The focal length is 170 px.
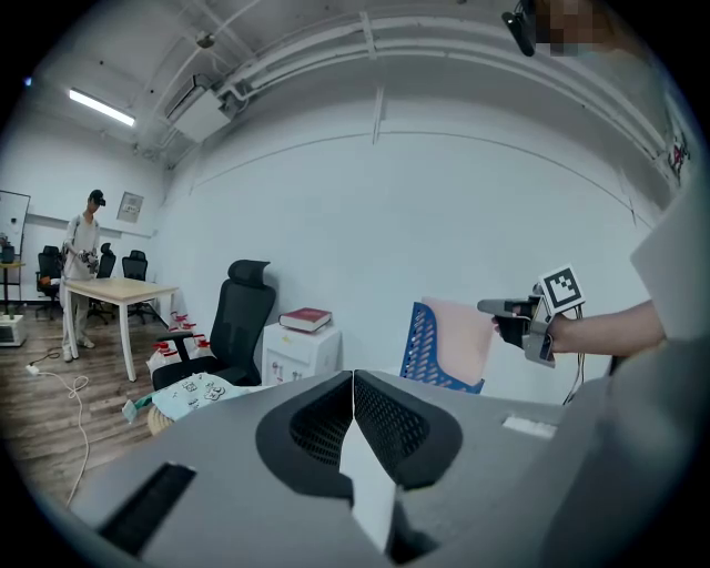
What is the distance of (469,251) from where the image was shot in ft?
2.555

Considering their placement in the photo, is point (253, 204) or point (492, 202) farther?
point (253, 204)

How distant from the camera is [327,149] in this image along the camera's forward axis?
1060 millimetres

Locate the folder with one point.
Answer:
(460, 335)

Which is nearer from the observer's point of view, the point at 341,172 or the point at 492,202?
the point at 492,202

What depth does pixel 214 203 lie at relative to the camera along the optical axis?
1481 millimetres

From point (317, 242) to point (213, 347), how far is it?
1067mm

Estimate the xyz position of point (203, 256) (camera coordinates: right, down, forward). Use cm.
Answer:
(-166.9, -30.6, 147.9)

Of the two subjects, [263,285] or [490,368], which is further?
[263,285]

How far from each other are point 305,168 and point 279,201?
329 mm

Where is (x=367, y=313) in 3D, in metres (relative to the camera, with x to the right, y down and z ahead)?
(0.075, 0.164, 0.928)

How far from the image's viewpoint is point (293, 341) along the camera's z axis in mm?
703

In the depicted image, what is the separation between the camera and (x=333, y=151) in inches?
41.09

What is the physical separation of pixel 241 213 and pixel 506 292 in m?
2.049

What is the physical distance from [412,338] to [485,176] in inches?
40.65

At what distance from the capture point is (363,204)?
3.149ft

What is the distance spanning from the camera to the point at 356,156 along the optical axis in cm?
98.8

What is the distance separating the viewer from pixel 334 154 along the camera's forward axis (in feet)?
3.410

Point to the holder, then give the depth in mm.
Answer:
[418, 342], 541 mm
